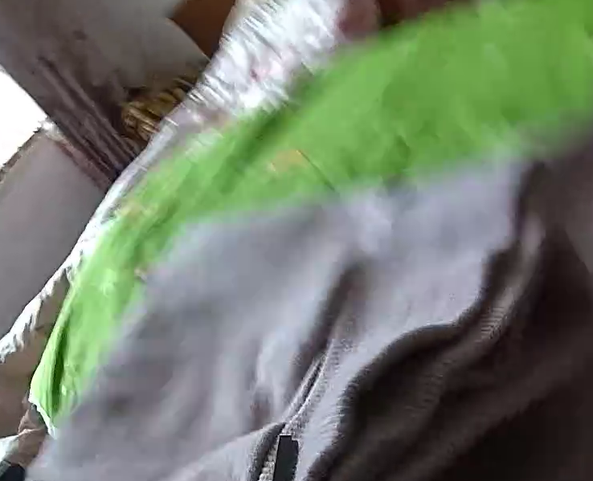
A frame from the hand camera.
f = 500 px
Q: Which is at less depth: the surface at x=431, y=149 or the surface at x=88, y=103? Tell me briefly.
A: The surface at x=431, y=149 is in front.
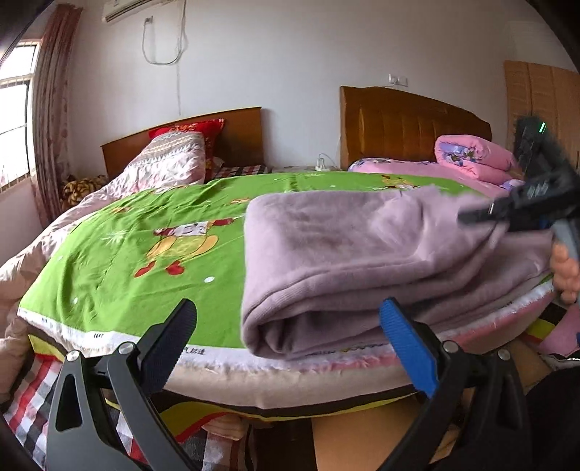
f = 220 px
Q: Which is at less depth: the surface at x=119, y=150 or the surface at x=284, y=364? Tell me briefly.
A: The surface at x=284, y=364 is in front.
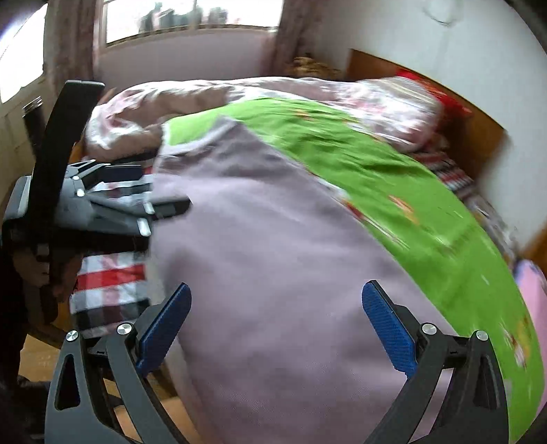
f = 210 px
Q: Which is at less depth: the surface at x=150, y=139 or the surface at x=145, y=347? Tell me briefly.
A: The surface at x=145, y=347 is in front.
